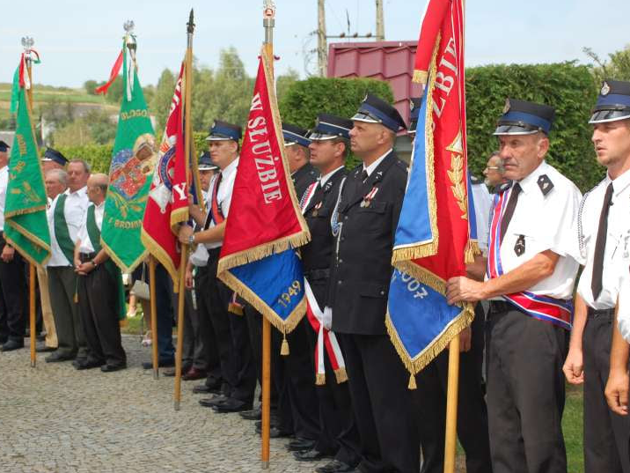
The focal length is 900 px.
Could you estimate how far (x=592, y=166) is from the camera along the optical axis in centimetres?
1034

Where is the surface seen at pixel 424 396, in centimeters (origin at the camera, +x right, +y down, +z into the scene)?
(64, 93, 525)

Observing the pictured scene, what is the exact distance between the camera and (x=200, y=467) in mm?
6230

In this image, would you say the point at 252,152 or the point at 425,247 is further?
the point at 252,152

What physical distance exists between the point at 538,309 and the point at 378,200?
1.37m

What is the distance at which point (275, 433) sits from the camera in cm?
710

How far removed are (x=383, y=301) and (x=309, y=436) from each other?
1756 millimetres

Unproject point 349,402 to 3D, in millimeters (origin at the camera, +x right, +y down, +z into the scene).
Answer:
(245, 1165, 6346)

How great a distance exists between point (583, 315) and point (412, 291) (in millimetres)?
1001

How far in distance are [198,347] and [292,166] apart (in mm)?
3014

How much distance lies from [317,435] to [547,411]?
2615mm

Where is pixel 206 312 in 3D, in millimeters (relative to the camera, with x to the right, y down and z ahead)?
(-1064, 741, 8818)

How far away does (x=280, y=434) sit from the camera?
7099 millimetres

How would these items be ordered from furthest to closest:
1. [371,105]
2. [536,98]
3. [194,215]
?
1. [536,98]
2. [194,215]
3. [371,105]

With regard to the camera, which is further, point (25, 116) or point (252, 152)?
point (25, 116)

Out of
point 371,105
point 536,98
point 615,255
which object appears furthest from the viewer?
point 536,98

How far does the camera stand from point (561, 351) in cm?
451

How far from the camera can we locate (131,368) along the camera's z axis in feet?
32.4

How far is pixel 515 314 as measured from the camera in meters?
4.52

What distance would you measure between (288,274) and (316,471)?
137cm

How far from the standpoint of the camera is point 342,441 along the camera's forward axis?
6198 millimetres

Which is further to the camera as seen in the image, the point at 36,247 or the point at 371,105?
the point at 36,247

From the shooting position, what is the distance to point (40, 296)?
11.4 m
